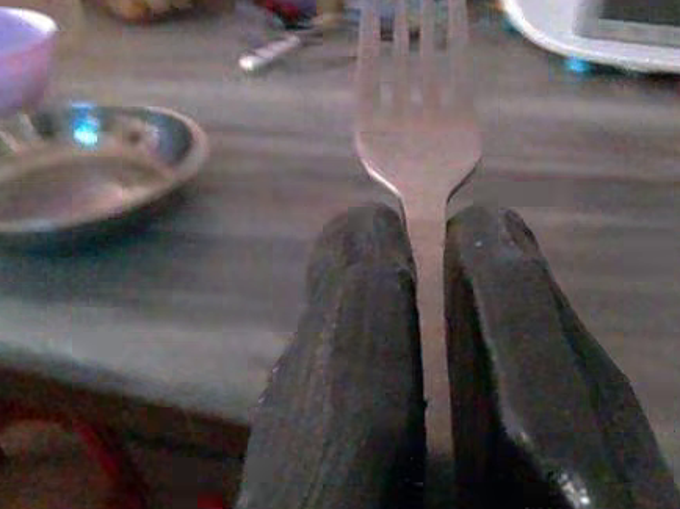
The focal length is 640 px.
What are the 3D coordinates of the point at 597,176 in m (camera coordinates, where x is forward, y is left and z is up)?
(0.346, -0.144, 0.044)

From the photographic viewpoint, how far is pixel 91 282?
27.9cm

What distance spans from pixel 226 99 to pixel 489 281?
1.359 ft

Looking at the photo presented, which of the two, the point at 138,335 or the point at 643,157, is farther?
the point at 643,157

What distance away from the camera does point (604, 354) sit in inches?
2.55

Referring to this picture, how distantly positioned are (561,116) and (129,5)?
421 millimetres

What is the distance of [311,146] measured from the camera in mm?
386

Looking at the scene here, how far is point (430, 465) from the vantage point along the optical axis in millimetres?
74

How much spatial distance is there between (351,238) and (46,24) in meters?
0.379

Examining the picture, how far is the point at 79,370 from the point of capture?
0.244 meters

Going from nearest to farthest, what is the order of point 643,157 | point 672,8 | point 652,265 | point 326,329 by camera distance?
point 326,329 → point 652,265 → point 643,157 → point 672,8

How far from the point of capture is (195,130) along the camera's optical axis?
0.331 m

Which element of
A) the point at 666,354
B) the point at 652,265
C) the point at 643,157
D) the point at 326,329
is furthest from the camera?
the point at 643,157

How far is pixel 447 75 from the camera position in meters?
0.123

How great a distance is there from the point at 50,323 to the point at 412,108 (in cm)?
19.9

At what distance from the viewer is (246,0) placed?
654 millimetres

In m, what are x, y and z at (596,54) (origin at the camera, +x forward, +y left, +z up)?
(0.474, -0.200, 0.157)

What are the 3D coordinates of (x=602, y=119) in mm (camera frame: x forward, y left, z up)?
(416, -178, 92)

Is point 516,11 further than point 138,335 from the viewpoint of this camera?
Yes

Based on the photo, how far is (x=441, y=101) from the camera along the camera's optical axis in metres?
0.117

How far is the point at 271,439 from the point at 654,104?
0.461 meters

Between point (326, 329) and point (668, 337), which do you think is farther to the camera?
point (668, 337)
